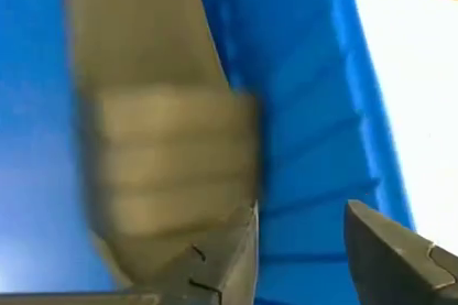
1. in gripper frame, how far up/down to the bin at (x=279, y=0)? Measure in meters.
up 0.066 m
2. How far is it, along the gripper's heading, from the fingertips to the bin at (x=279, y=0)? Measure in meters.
~0.151 m
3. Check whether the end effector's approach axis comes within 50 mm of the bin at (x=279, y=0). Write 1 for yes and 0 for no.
0
